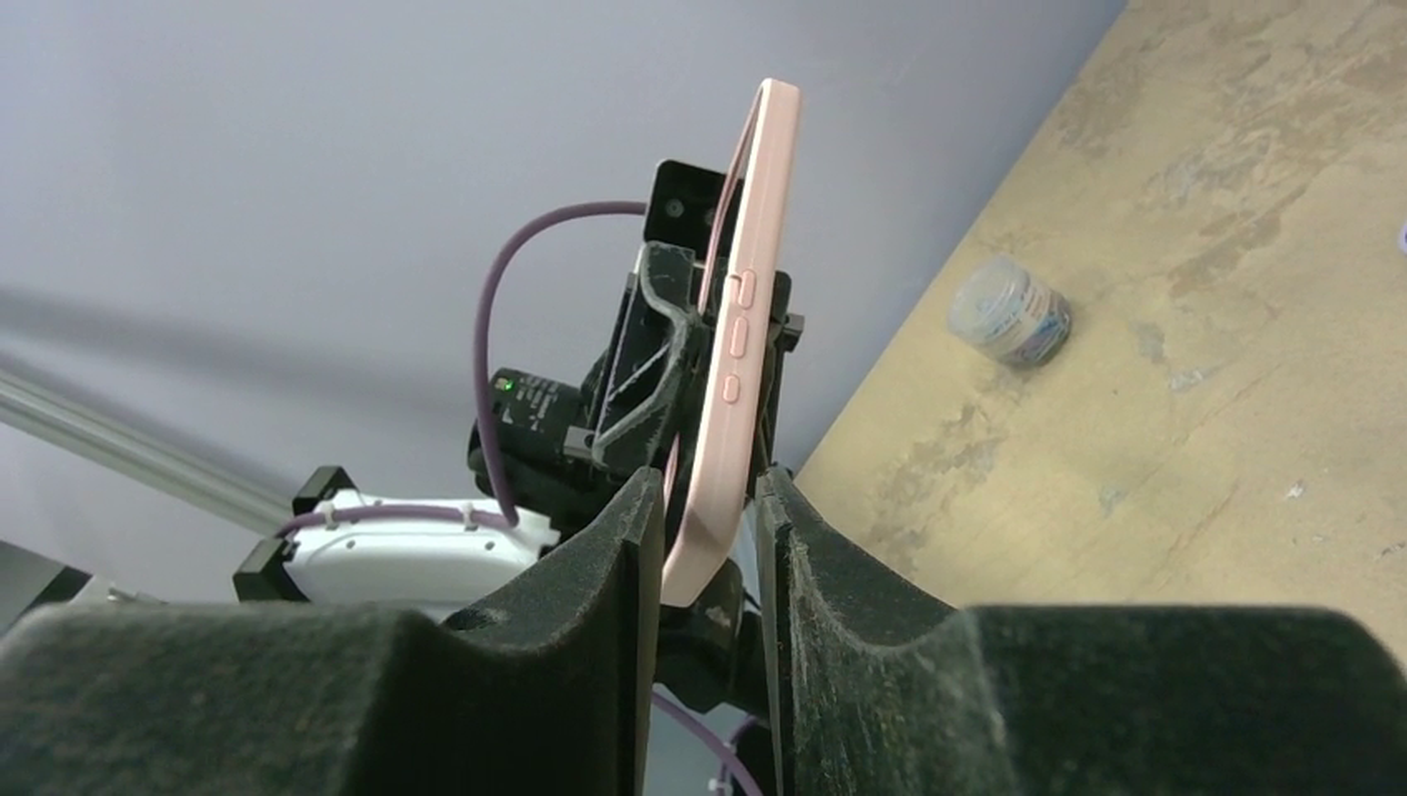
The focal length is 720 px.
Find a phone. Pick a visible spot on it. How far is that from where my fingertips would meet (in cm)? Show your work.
Where the fingertips would meet: at (709, 483), depth ≈ 15.0 cm
Phone: at (710, 521), depth ≈ 15.3 cm
Ahead = object depth − fingertip depth = 15.3 − 15.0 = 0.3 cm
Right of the fingertips ≈ 0.0 cm
Down from the fingertips ≈ 0.8 cm
Distance = √(ahead² + right² + down²) = √(0.3² + 0.0² + 0.8²) = 0.9 cm
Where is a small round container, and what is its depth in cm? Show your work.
Position in the image: (1009, 315)
Edges: (965, 284), (1057, 349)
Size in pixels = √((1057 − 965)² + (349 − 284)²) = 113 px
True size ≈ 7.1 cm
Depth = focal length × true size ÷ size in pixels = 720 × 7.1 ÷ 113 = 45.2 cm
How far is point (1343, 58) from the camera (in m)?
0.36
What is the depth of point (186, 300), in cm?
65.7
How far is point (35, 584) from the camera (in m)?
1.00
